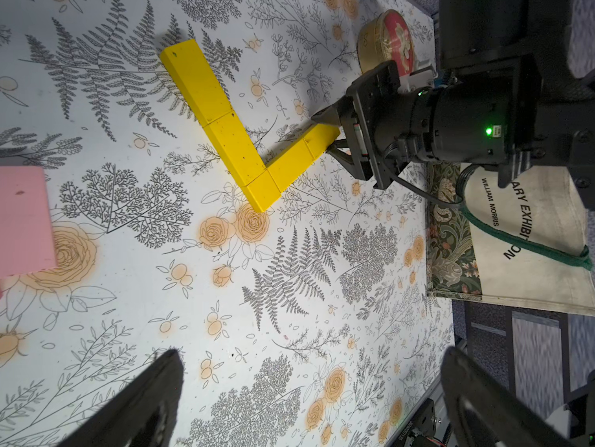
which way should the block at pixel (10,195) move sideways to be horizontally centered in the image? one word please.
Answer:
right
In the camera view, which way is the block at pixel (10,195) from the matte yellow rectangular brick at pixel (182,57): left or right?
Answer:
left
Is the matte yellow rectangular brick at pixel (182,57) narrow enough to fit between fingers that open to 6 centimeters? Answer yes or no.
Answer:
yes
